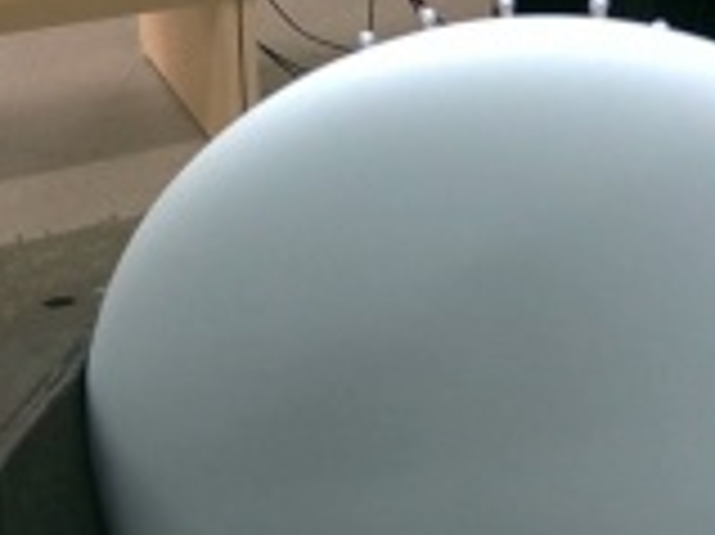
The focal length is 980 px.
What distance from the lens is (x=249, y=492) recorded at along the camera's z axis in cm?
7.6

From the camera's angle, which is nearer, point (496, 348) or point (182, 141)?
point (496, 348)

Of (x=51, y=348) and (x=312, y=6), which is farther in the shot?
(x=312, y=6)

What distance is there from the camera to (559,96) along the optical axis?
0.07 m

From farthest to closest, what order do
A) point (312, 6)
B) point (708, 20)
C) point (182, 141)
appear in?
1. point (312, 6)
2. point (182, 141)
3. point (708, 20)

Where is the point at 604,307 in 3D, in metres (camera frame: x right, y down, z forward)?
(0.018, 0.003, 0.070)

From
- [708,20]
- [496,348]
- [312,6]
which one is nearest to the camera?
[496,348]

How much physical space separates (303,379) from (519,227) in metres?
0.02

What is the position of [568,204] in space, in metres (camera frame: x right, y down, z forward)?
(0.015, -0.005, 0.070)

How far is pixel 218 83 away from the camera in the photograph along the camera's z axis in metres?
1.83

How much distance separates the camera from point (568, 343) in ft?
0.23

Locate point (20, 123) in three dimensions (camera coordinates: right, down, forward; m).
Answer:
(-0.677, -0.291, 2.024)

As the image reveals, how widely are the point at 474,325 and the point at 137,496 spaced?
0.105ft

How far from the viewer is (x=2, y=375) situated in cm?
8.4

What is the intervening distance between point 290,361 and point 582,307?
22 millimetres

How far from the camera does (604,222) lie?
70 millimetres

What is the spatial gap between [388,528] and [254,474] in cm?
1.1

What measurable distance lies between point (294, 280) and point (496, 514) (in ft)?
0.07

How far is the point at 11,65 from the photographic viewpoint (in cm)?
223.8

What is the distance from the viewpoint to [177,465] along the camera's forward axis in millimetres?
78

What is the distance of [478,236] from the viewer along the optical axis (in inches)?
2.76

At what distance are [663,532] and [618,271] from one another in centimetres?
2.0

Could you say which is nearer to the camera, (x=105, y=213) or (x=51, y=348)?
(x=51, y=348)
